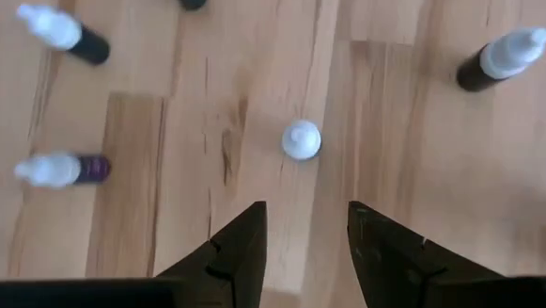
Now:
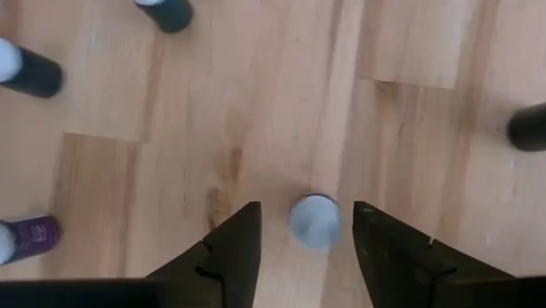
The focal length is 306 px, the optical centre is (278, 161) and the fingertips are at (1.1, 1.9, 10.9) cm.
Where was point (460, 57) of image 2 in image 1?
[419, 18]
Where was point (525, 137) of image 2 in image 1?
[468, 78]
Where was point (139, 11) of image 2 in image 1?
out of view
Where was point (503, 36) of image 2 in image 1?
out of view
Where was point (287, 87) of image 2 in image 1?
[282, 49]
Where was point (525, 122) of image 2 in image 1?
[467, 67]
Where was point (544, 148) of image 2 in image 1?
[484, 87]
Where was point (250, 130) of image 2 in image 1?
[254, 84]
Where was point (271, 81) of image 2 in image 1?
[269, 46]
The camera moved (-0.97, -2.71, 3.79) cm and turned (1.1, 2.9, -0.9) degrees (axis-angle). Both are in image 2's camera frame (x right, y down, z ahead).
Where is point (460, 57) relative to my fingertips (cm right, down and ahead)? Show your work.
In image 1: (419, 18)
Lens distortion: small
Corrected for the turn = (419, 18) rotated by (-1.1, -2.9, 0.9) degrees = (402, 30)
Parallax in x = 402 - 460 = -58 px
Pixels from centre = 402 - 278 = 124 px
Depth = (focal length * move right - pixels from centre * move ahead) / parallax = (306 * (-0.97) - 124 * 3.79) / (-58) = (-296.82 - 469.96) / (-58) = -766.78 / (-58) = 13.2 cm
Right of the camera = (x - centre x) * depth / focal length = (460 - 278) * 13.2 / 306 = 7.9 cm
Down from the camera = (y - centre y) * depth / focal length = (57 - 161) * 13.2 / 306 = -4.5 cm
Offset = (right, down, depth) - fingertips = (7.9, -4.5, 13.2) - (1.1, 1.9, 10.9) = (6.8, -6.4, 2.3) cm
Would closing now pinch that exact spot? no
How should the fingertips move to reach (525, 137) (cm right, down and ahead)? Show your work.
In image 1: (468, 78)
Lens distortion: small
Corrected for the turn = (468, 78) rotated by (-1.1, -2.9, 0.9) degrees = (448, 89)
Parallax in x = 448 - 525 = -77 px
Pixels from centre = 448 - 278 = 170 px
Depth = (focal length * move right - pixels from centre * move ahead) / parallax = (306 * (-0.97) - 170 * 3.79) / (-77) = (-296.82 - 644.3) / (-77) = -941.12 / (-77) = 12.2 cm
Right of the camera ~ 10.0 cm
Down from the camera ~ -1.0 cm
Offset = (right, down, depth) - fingertips = (10.0, -1.0, 12.2) - (1.1, 1.9, 10.9) = (8.9, -2.9, 1.3) cm
Would closing now pinch that exact spot? no
